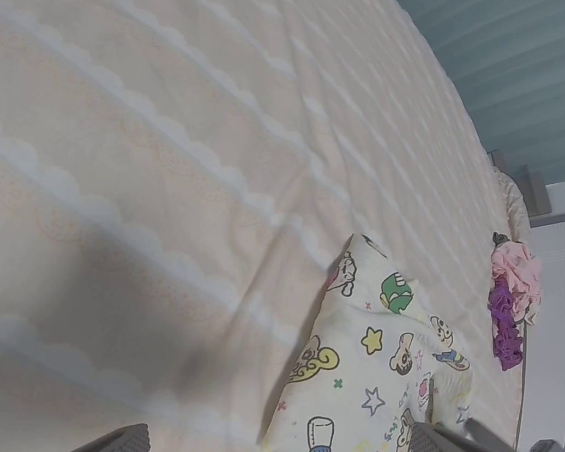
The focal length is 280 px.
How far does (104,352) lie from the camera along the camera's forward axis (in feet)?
0.39

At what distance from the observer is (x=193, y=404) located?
13.9 centimetres

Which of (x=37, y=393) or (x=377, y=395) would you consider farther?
(x=377, y=395)

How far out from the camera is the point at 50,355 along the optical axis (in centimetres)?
10.3

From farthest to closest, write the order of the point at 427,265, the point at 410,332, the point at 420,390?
the point at 427,265 > the point at 420,390 > the point at 410,332

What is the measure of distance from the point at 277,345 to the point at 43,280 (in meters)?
0.15

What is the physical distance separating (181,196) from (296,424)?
0.17 meters

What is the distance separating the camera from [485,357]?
1.847 feet

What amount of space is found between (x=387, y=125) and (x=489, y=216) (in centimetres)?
72.3

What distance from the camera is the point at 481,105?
4.384ft

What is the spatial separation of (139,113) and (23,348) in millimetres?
156

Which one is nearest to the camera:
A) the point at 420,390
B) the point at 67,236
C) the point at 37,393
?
the point at 37,393

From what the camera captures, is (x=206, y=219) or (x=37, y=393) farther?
(x=206, y=219)

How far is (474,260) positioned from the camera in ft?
1.98

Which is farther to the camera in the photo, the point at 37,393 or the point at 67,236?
the point at 67,236

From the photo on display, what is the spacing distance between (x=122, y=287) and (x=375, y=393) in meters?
0.20

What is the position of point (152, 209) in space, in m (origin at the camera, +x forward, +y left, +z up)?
(0.164, 0.078, 0.012)

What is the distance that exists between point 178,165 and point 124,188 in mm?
40

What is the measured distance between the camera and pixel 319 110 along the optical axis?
30.9 centimetres

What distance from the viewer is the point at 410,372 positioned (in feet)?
0.74

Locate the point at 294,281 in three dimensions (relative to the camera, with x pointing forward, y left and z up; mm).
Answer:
(218, -9, -43)

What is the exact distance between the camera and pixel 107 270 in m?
0.14

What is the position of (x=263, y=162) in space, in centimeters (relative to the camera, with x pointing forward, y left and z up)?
(23.3, 1.5, 5.2)
